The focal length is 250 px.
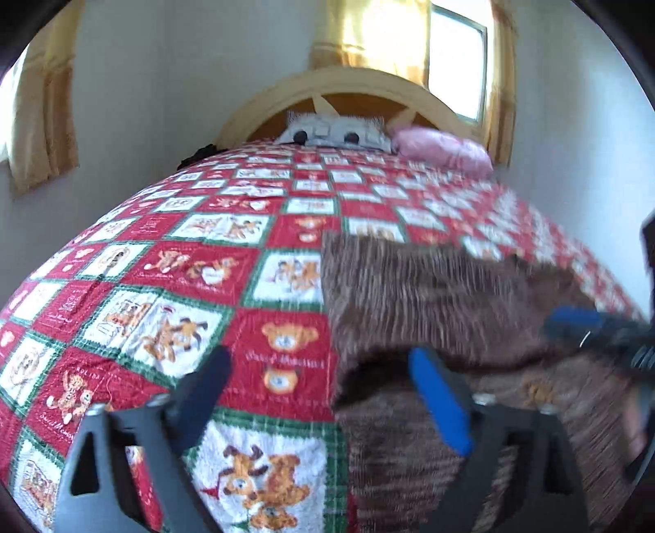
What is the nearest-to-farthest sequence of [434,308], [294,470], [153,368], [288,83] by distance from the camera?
1. [294,470]
2. [153,368]
3. [434,308]
4. [288,83]

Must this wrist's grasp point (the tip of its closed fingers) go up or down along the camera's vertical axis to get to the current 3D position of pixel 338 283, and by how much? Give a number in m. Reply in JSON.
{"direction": "up", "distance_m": 0.030}

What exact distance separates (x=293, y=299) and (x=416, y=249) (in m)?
0.159

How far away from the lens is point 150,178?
52.62 inches

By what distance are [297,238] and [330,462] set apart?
9.85 inches

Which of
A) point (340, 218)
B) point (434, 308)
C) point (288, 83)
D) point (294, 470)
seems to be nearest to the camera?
point (294, 470)

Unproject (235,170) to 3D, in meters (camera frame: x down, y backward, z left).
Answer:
(-0.311, -0.642, 0.242)

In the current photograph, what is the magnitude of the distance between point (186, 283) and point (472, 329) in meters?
0.277

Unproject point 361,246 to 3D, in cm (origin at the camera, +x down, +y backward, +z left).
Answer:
(-3.3, -25.0, -4.2)

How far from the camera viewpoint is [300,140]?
46.69 inches

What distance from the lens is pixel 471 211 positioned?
514 mm

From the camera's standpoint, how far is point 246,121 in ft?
4.462

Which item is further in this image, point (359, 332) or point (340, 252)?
point (340, 252)

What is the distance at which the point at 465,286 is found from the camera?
0.239 meters

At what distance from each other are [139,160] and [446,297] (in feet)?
5.855

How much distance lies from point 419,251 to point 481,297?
8.9 centimetres

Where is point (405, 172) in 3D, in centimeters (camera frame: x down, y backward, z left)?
(-37.1, -78.2, -29.9)

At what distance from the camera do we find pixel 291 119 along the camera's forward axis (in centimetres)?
133.6

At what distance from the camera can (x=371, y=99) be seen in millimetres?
1259

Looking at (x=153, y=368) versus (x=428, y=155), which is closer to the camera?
(x=153, y=368)

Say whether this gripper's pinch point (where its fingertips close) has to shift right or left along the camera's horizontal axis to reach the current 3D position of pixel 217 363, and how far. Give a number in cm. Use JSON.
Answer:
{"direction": "left", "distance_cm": 4.2}

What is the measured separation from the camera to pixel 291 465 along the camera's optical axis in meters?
0.107

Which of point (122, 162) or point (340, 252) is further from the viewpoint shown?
point (122, 162)

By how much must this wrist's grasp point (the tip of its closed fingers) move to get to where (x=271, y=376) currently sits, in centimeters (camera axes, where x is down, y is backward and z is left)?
(3.0, -2.5, 3.2)

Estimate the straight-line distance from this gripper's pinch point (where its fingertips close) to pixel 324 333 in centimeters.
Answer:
6.2

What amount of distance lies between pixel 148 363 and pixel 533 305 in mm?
387

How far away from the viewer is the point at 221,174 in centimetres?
61.5
